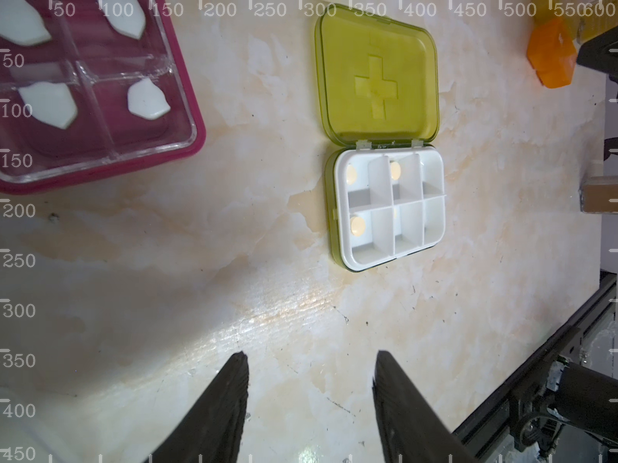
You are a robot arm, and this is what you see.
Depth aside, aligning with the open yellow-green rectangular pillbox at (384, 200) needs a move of 4.8 cm to the right and 2.7 cm up.
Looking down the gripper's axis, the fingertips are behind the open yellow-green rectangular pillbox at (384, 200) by 8.8 cm.
